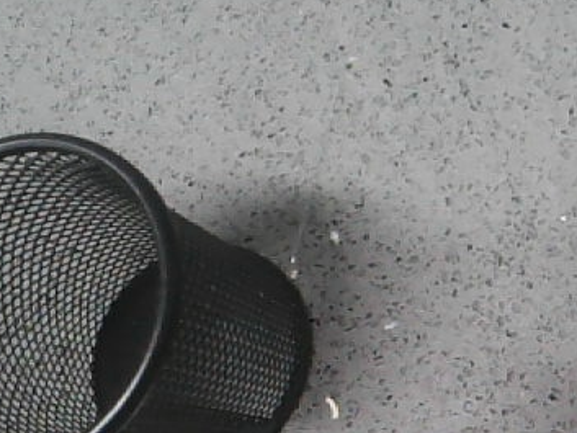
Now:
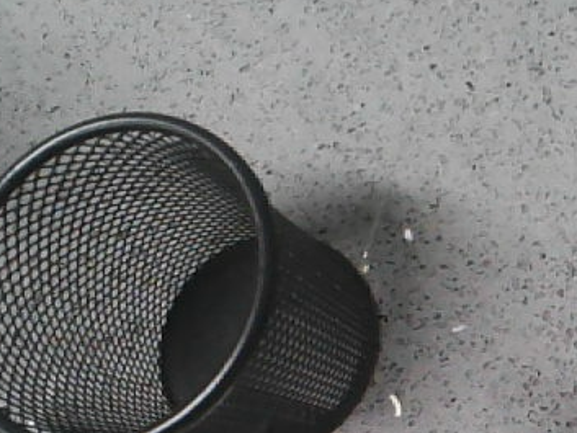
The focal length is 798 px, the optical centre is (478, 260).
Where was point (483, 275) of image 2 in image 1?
[411, 271]
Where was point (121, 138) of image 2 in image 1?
[19, 160]
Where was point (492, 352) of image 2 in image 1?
[425, 346]
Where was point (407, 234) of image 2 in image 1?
[334, 235]
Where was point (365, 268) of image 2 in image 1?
[293, 273]
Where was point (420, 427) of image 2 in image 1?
[358, 427]
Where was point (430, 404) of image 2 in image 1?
[367, 403]
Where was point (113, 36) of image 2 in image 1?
[26, 58]
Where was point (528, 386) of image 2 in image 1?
[463, 377]
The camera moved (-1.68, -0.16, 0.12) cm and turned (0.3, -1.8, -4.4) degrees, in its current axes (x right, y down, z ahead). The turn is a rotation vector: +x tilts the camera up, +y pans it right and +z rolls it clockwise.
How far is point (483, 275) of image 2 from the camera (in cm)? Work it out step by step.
Match in image 1: (411, 271)
Lens distortion: small
Corrected for the turn = (411, 271) rotated by (-0.3, 1.8, 4.4) degrees = (435, 271)
Disparity in x = 435 - 483 = -48 px
Pixels from centre = 435 - 478 = -43 px
Depth = (focal length × move right - pixels from centre × move ahead) / disparity = (798 × (-1.68) - (-43) × 0.12) / (-48) = (-1340.64 - (-5.16)) / (-48) = -1335.48 / (-48) = 27.8 cm
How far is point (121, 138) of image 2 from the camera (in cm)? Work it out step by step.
Match in image 1: (19, 160)
Lens distortion: small
Corrected for the turn = (19, 160) rotated by (-0.3, 1.8, 4.4) degrees = (61, 133)
Disparity in x = 61 - 121 = -60 px
Pixels from centre = 61 - 478 = -417 px
Depth = (focal length × move right - pixels from centre × move ahead) / disparity = (798 × (-1.68) - (-417) × 0.12) / (-60) = (-1340.64 - (-50.04)) / (-60) = -1290.6 / (-60) = 21.5 cm
